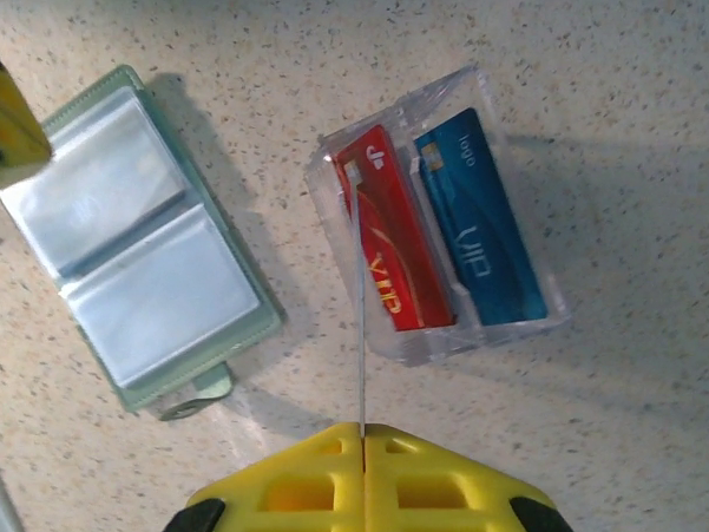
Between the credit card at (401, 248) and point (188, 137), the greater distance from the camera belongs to point (188, 137).
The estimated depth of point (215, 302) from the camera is 242 millimeters.
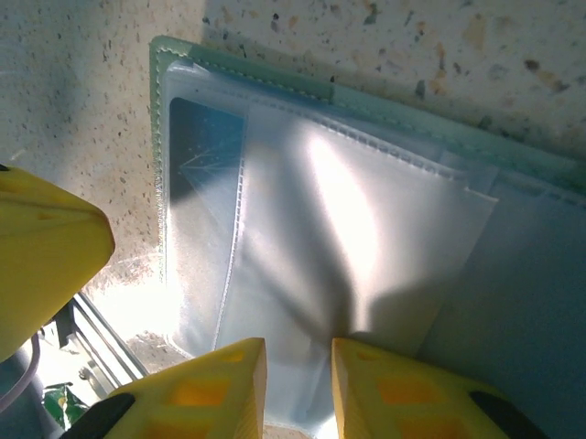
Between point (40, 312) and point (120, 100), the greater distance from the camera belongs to point (120, 100).
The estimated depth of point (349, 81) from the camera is 74 millimeters.
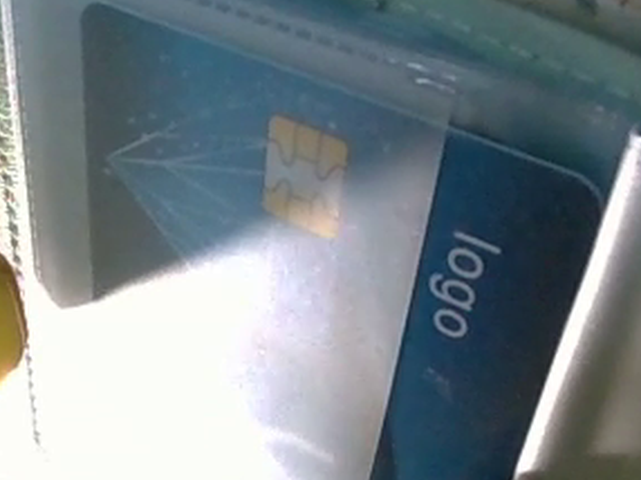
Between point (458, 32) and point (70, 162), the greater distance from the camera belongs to point (70, 162).
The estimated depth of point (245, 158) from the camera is 88 millimeters.
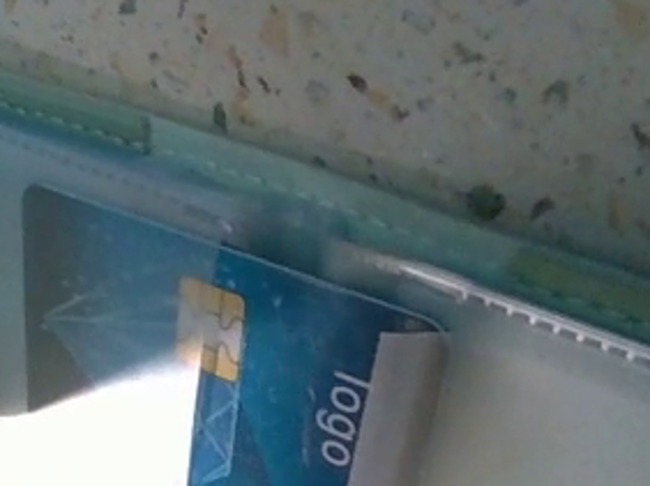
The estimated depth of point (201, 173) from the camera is 99 millimeters.
